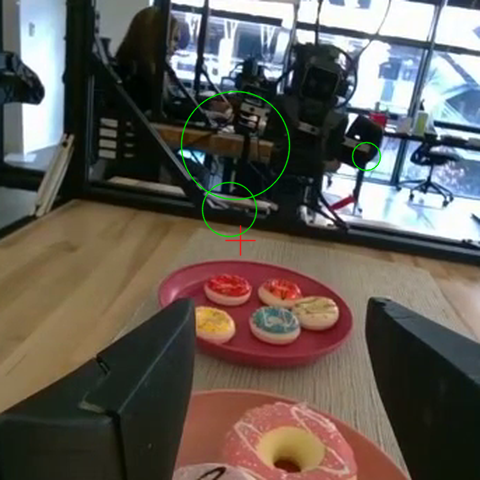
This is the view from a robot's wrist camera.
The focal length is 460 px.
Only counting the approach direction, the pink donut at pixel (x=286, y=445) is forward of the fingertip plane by 4.7 inches.
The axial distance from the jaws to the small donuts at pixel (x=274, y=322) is 11.5 inches.
